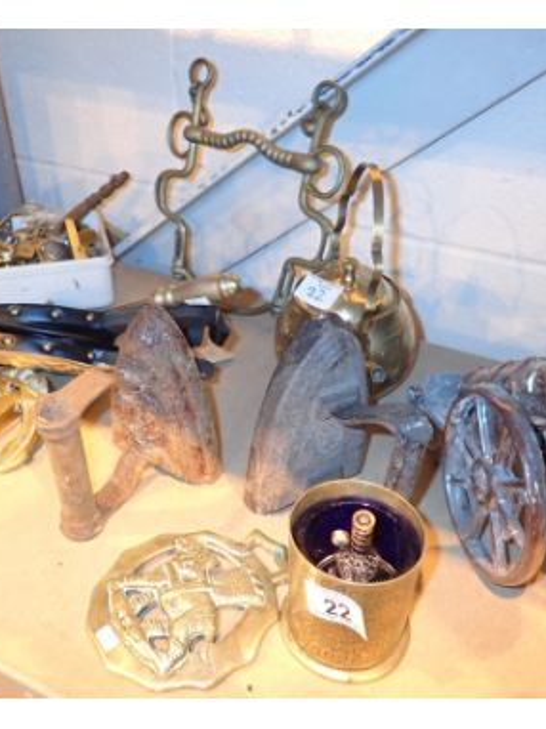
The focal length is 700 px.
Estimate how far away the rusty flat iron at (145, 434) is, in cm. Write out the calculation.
Opposite edges: (49, 458), (210, 381)
Physical span parallel to the image plane ~ 15.0 cm
Span in pixels = sqrt((210 - 49)**2 + (458 - 381)**2) = 178 px
Depth = focal length * physical span / span in pixels = 700 * 15.0 / 178 = 59.0 cm
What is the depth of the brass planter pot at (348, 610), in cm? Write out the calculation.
Opposite edges: (353, 478), (353, 681)
Physical span parallel to the image plane ~ 14.4 cm
Span in pixels = 681 - 478 = 203 px
Depth = focal length * physical span / span in pixels = 700 * 14.4 / 203 = 49.7 cm
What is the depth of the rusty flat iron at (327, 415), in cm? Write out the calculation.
Opposite edges: (339, 320), (255, 512)
Physical span parallel to the image plane ~ 17.2 cm
Span in pixels = sqrt((339 - 255)**2 + (512 - 320)**2) = 210 px
Depth = focal length * physical span / span in pixels = 700 * 17.2 / 210 = 57.3 cm
